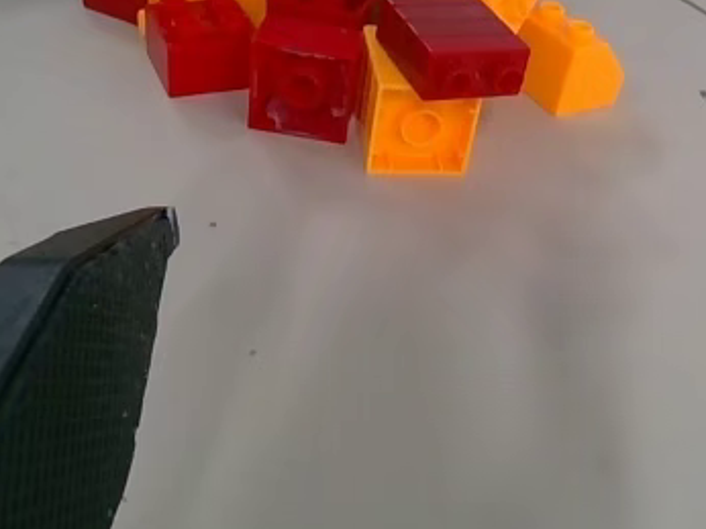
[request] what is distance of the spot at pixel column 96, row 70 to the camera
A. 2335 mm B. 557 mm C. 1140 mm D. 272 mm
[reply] D
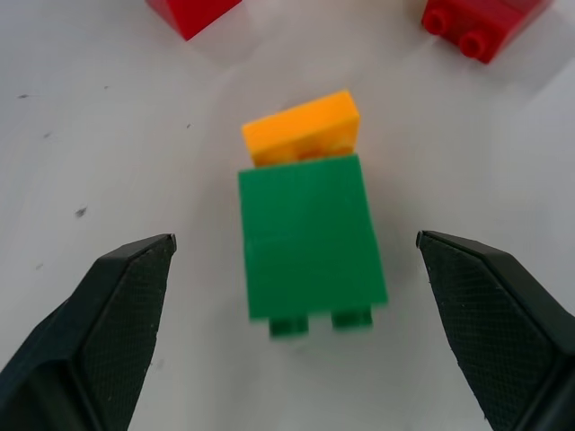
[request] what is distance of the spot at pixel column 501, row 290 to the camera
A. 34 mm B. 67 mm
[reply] B
